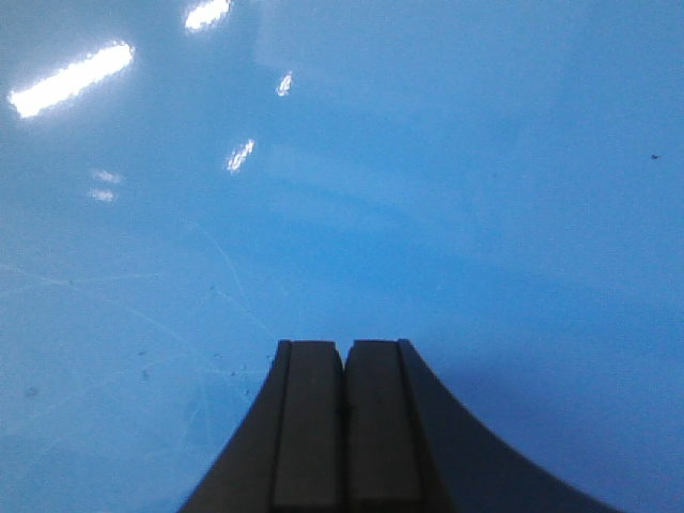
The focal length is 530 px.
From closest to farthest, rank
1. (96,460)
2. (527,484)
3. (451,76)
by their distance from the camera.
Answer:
(527,484) < (96,460) < (451,76)

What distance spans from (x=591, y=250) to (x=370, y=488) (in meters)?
0.141

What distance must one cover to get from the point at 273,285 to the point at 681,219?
144 millimetres

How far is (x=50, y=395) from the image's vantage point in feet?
0.530

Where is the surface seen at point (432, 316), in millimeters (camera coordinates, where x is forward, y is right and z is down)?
(173, 30, 26)

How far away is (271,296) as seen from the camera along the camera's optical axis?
0.171 m

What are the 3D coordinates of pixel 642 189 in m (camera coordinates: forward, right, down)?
(0.189, 0.107, -0.017)

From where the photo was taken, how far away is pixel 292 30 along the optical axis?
0.679 ft

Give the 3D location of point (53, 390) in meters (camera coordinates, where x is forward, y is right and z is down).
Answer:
(0.162, -0.087, 0.047)

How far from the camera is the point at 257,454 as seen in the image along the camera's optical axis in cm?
7.7

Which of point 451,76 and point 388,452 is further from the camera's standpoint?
point 451,76

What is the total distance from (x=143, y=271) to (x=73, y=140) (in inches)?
2.24

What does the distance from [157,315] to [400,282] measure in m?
0.079

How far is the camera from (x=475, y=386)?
0.541 feet

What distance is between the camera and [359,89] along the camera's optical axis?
20.1 centimetres

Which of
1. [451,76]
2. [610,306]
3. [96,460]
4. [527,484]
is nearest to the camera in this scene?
[527,484]

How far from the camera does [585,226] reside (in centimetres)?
18.4

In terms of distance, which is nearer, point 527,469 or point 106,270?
point 527,469

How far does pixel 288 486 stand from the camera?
0.070m

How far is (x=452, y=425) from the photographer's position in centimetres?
8.2

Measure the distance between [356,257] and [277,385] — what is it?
0.288 ft

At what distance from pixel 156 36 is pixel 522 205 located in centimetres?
15.1

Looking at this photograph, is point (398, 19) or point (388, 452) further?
point (398, 19)
